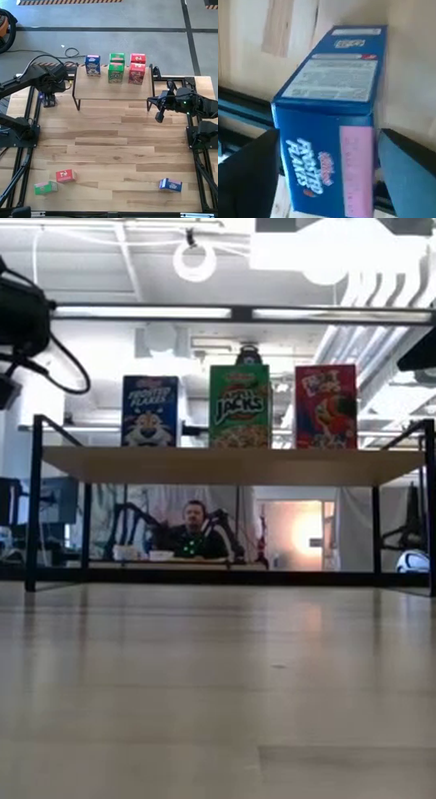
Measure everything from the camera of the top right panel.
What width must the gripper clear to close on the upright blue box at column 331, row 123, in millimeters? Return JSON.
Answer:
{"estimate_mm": 44}
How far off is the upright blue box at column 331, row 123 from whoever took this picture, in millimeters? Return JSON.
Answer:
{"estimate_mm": 111}
